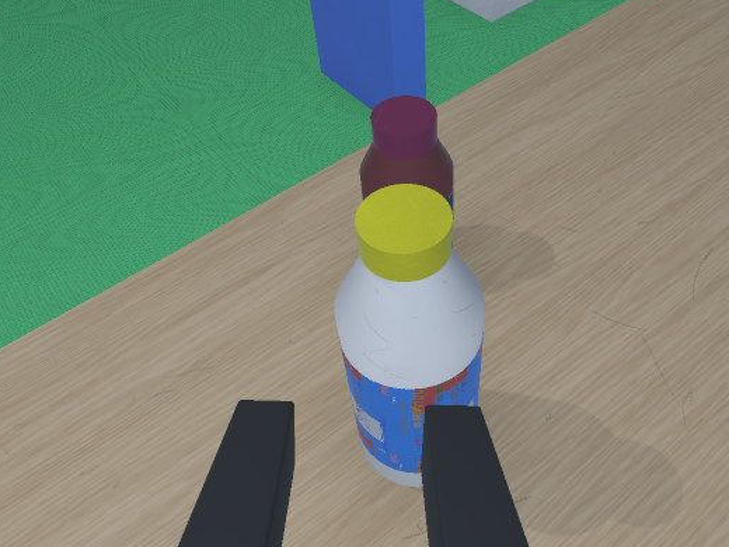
Prompt: Give me the range from the camera to the bottle at (407, 326).
Response: around 0.218 meters

Prompt: Camera distance of the point at (362, 56)?
Response: around 1.666 meters

Prompt: Find the depth of the point at (712, 372).
Response: around 0.322 meters

Prompt: Distance of the point at (7, 459) from the lens?
Response: around 0.327 meters

Prompt: depth of the point at (77, 30)
Response: around 2.173 meters

